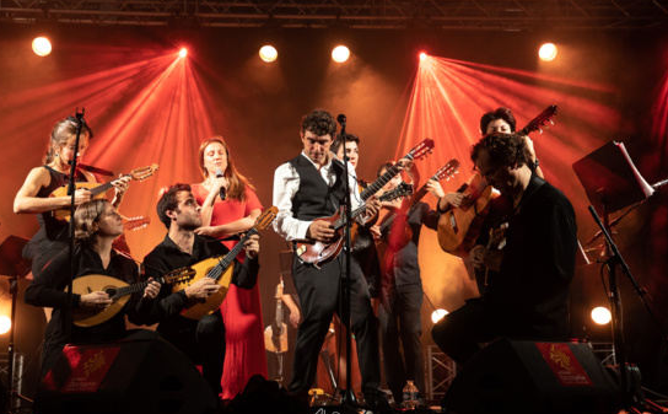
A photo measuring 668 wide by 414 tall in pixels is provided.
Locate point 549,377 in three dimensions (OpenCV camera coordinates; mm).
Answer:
(1082, 857, 3052)

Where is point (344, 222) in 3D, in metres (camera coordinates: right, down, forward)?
(0.08, 0.12, 4.70)

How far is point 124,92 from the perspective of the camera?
337 inches

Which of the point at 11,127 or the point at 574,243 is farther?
the point at 11,127

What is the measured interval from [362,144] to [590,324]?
151 inches

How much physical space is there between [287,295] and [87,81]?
4.10 meters

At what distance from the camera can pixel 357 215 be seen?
5.01 meters

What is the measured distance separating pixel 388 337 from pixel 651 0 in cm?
599

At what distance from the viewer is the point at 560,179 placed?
8599 mm

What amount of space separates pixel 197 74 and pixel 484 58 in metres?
4.15

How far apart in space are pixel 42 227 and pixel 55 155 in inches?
28.0

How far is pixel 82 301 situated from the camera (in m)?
4.36

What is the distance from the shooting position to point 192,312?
483cm

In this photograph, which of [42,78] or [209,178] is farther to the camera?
[42,78]

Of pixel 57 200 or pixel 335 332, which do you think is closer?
pixel 57 200

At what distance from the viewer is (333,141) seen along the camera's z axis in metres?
5.61

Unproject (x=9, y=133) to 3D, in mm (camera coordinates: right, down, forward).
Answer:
(-4418, -1002, 8241)

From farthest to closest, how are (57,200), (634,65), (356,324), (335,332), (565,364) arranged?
(634,65) > (335,332) > (57,200) > (356,324) > (565,364)

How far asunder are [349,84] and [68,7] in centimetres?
391

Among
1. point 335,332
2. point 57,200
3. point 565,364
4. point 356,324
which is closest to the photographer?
point 565,364

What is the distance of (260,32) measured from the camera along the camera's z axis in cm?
858

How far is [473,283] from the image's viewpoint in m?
8.51

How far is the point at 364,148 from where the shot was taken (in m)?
8.67
